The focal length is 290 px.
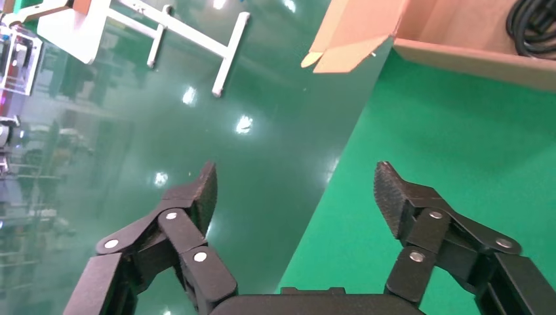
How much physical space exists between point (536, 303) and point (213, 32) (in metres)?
0.623

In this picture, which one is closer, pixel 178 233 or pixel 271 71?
pixel 178 233

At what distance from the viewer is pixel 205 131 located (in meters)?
0.575

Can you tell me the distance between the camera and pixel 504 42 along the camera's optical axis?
256mm

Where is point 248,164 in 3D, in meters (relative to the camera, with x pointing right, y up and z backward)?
(-0.052, -0.006, -0.483)

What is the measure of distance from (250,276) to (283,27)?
15.83 inches

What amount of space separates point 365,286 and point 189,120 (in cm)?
47.9

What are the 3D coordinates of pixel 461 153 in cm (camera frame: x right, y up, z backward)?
(17.7, 0.7, -27.3)

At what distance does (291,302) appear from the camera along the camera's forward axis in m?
0.073

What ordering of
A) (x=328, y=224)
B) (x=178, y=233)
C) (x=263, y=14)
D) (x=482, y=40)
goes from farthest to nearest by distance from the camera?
(x=263, y=14)
(x=328, y=224)
(x=482, y=40)
(x=178, y=233)

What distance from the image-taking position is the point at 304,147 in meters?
0.406

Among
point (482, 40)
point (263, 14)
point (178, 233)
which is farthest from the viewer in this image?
point (263, 14)

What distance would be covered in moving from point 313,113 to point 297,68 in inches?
3.09

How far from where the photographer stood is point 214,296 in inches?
3.03

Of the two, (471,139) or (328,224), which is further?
(328,224)

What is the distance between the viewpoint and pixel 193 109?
0.612m

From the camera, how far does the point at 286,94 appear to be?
436mm

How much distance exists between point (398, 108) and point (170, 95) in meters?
0.554

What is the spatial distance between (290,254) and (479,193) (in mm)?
244

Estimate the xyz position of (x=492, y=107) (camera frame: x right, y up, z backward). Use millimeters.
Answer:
(198, 49, -261)

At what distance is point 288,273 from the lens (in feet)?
1.280

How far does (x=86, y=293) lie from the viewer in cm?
8.0

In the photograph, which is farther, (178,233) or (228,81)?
(228,81)
